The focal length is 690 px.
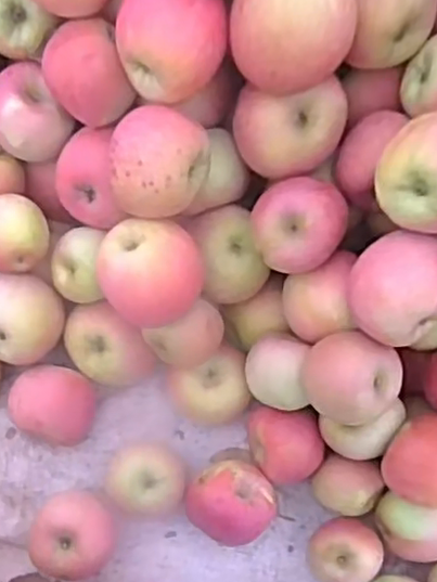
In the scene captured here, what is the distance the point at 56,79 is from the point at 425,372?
1.263ft

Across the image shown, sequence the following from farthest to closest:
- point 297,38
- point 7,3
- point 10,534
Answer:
point 10,534 > point 7,3 > point 297,38

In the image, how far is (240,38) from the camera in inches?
20.49

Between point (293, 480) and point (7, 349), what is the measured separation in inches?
11.72

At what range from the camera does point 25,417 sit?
0.615 meters

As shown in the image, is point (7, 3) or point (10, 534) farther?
point (10, 534)

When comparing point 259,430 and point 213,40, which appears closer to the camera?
point 213,40

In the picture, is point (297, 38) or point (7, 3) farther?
point (7, 3)

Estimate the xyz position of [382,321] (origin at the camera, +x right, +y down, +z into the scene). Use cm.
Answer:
(11.7, 2.7, 52.9)

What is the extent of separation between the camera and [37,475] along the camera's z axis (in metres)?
0.660

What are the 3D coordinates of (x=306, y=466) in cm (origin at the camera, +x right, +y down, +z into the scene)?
(8.2, 16.6, 63.9)

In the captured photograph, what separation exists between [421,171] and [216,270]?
7.20 inches

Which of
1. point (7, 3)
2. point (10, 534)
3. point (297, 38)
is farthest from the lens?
point (10, 534)

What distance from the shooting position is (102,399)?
681 mm

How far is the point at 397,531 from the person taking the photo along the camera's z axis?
62.8 centimetres

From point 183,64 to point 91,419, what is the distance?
329 mm

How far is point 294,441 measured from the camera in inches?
25.07

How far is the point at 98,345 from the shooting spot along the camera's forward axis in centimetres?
63.6

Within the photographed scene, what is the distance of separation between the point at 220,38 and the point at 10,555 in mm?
499

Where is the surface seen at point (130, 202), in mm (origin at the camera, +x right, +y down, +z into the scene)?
(-68, -63, 540)

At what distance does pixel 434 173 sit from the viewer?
0.498 meters

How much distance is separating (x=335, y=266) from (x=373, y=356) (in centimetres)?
8.4

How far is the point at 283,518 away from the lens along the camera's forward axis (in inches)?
26.60
